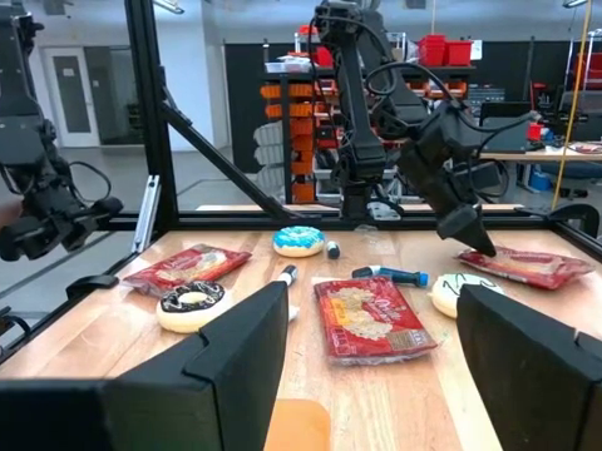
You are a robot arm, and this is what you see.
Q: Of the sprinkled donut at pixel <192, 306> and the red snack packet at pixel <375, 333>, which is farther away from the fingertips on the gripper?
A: the sprinkled donut
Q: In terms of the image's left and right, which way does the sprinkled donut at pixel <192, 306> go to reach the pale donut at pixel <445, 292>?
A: right
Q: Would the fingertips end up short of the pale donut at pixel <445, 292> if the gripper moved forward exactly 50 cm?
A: no
